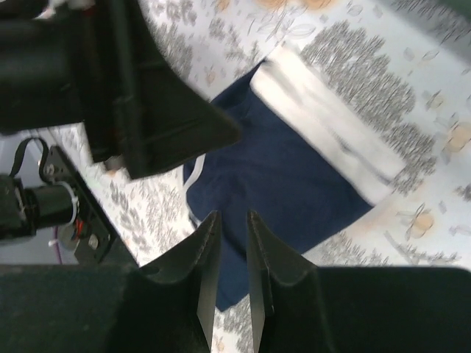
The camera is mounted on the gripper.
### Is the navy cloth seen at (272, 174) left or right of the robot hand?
The answer is right.

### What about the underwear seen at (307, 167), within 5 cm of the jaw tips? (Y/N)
N

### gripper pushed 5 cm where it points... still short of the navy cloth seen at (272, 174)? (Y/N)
Y

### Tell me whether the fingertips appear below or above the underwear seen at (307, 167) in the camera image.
In the camera image, the fingertips are below the underwear seen at (307, 167).

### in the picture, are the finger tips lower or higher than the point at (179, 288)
In the picture, the finger tips appear higher than the point at (179, 288).

